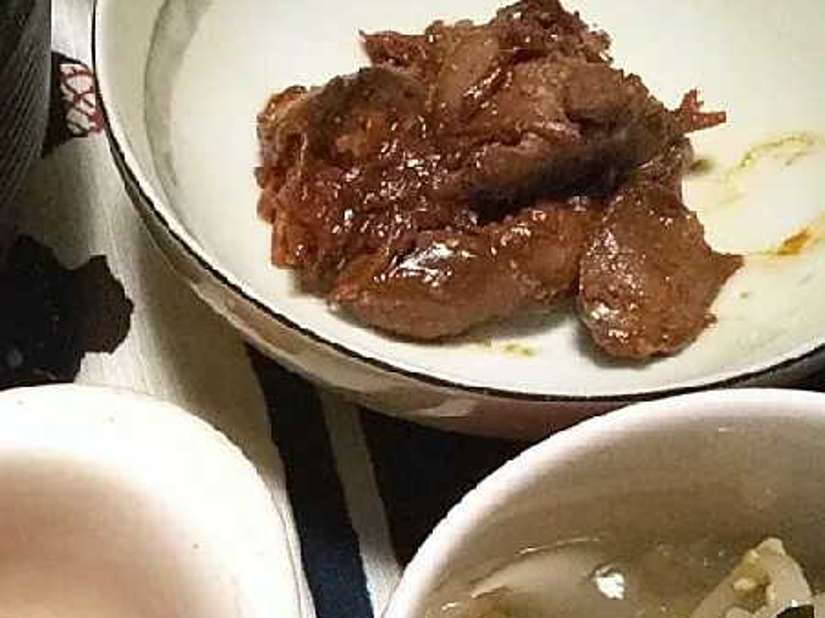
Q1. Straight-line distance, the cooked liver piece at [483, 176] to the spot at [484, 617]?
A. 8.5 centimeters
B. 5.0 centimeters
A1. A

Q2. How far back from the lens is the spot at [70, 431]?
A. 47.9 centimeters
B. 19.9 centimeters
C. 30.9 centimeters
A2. C

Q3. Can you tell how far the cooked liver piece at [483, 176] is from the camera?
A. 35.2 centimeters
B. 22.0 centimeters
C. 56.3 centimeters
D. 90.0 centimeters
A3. A

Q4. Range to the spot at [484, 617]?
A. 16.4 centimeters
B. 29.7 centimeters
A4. B

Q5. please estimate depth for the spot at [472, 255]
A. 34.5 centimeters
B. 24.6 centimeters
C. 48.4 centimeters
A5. A

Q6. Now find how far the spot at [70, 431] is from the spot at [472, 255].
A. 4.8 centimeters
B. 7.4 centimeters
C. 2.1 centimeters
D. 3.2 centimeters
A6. B

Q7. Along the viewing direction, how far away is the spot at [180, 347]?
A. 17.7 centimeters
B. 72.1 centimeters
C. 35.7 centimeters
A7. C

